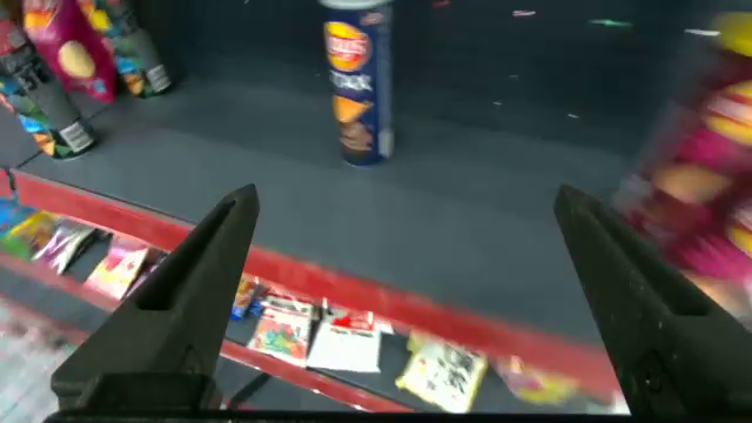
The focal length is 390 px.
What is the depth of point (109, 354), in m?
0.068
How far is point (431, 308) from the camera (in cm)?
37.0
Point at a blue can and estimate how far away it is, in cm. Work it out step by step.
Location: (356, 87)
Edge pixels: (331, 82), (391, 82)
Apparent span = 391 - 331 = 60 px
Actual span ≈ 6.5 cm
Depth = focal length * actual span / apparent span = 390 * 6.5 / 60 = 42.2 cm
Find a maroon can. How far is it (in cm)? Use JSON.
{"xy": [705, 176], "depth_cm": 35.0}
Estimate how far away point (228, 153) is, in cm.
54.1
